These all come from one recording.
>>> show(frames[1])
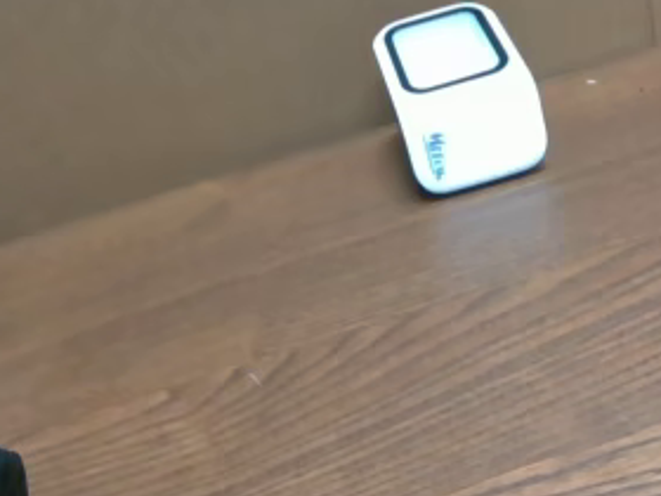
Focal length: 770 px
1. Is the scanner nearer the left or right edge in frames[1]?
Right.
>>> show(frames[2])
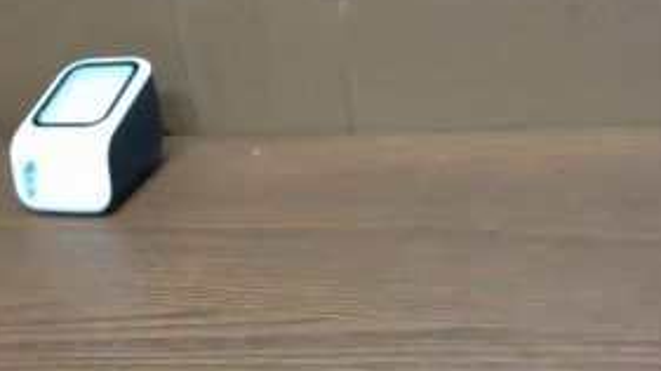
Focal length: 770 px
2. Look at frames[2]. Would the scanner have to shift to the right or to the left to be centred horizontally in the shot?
Right.
